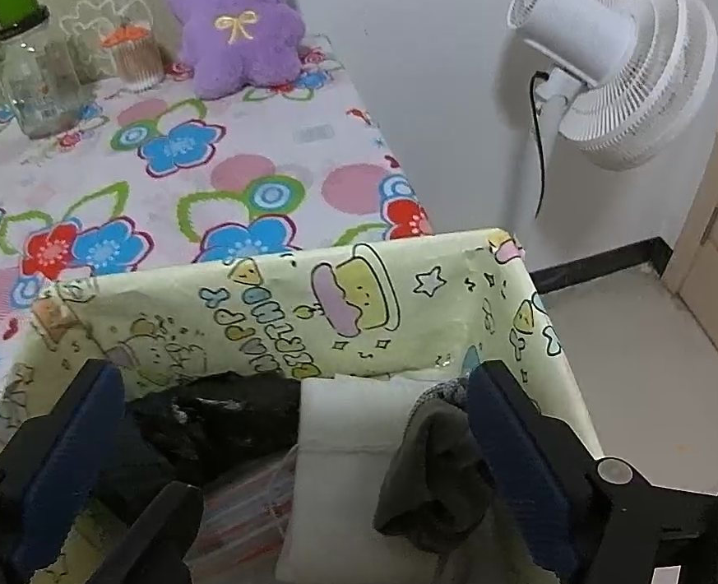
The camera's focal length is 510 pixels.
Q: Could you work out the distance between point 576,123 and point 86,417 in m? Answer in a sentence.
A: It's about 0.66 m.
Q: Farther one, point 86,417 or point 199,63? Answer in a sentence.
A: Point 199,63 is deeper.
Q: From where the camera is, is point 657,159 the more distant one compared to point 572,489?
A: yep
